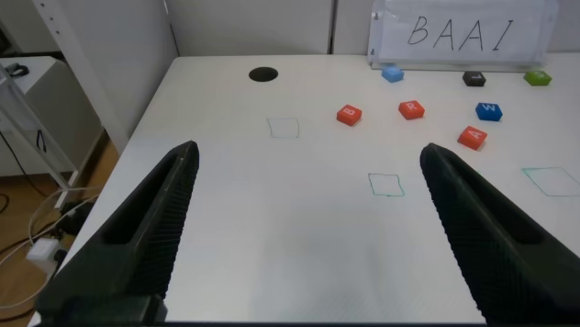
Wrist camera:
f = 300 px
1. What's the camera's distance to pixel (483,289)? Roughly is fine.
9 centimeters
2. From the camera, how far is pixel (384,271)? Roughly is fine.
31 centimeters
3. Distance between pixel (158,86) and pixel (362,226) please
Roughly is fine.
48 centimeters
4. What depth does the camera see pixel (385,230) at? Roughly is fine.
35 centimeters
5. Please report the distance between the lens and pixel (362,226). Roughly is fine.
35 centimeters
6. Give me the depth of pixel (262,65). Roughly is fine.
62 centimeters
